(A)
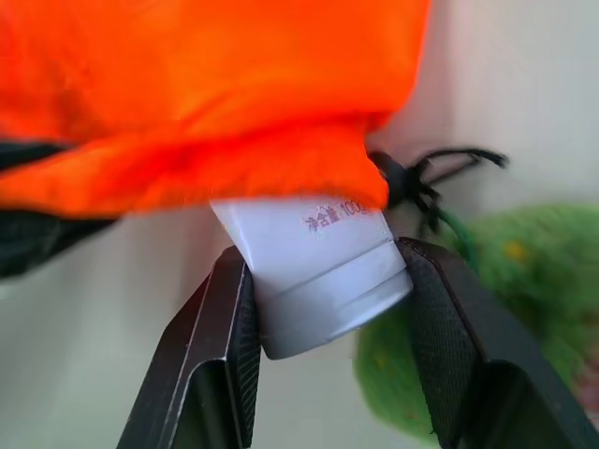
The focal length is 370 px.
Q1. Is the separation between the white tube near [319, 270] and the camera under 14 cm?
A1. yes

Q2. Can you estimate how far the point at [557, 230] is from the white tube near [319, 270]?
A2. 6.0 cm

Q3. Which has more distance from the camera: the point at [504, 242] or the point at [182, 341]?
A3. the point at [504, 242]

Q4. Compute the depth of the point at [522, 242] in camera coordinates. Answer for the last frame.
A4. 9.1 cm

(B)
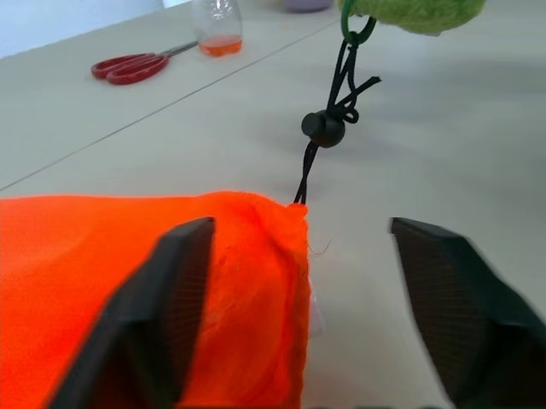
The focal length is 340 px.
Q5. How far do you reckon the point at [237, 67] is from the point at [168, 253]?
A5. 37.1 cm

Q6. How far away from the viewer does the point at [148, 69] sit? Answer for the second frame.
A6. 40.5 cm

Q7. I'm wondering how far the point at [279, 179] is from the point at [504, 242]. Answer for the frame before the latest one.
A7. 6.0 cm

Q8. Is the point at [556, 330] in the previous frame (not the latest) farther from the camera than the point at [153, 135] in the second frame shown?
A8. no

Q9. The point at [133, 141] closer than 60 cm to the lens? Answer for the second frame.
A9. yes

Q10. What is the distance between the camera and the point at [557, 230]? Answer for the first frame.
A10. 8.9 cm

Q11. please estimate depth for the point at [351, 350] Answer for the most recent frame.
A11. 12.5 cm

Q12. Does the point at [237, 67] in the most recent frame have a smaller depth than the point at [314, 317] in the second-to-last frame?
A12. no

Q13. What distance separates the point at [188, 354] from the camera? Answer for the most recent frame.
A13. 7.7 cm

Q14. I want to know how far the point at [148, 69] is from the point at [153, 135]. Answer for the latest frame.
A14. 16.1 cm

